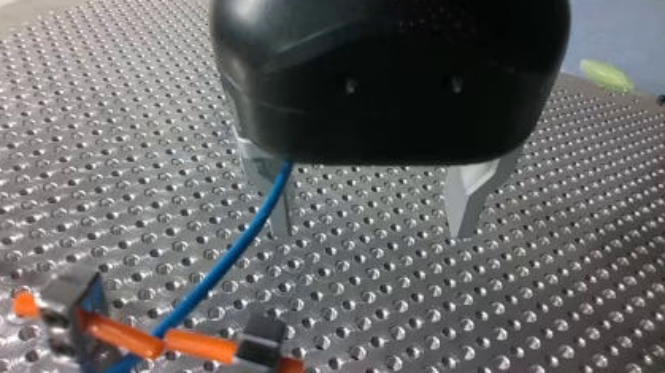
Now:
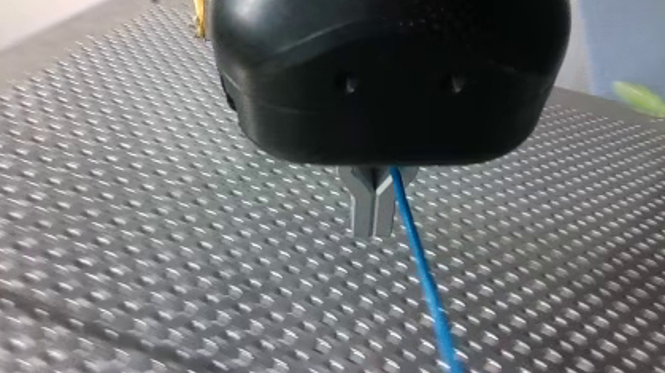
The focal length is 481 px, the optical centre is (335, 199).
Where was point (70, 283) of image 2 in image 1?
out of view
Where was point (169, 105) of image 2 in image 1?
[116, 72]
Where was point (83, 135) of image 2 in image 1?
[25, 97]
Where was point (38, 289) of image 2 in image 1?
out of view
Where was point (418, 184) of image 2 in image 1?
hidden
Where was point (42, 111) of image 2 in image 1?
out of view
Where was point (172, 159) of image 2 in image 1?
[112, 120]
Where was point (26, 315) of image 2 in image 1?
out of view
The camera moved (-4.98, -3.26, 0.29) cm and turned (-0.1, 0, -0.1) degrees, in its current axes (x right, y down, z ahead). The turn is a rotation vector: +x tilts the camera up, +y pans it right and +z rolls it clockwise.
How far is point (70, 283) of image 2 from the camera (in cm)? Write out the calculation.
Match in image 1: out of view, so can't triangulate
Estimated depth ~ 28.4 cm
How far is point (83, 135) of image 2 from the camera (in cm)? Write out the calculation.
Match in image 1: (25, 97)
Lens distortion: small
Corrected for the turn = (25, 97) rotated by (0.1, 0, 0.1) degrees = (25, 96)
Disparity in x = 25 - 83 = -58 px
Pixels from centre = 25 - 335 = -310 px
Depth = (focal length * move right - pixels from centre * move ahead) / disparity = (481 * (-4.98) - (-310) * 0.29) / (-58) = (-2395.38 - (-89.9)) / (-58) = -2305.48 / (-58) = 39.7 cm
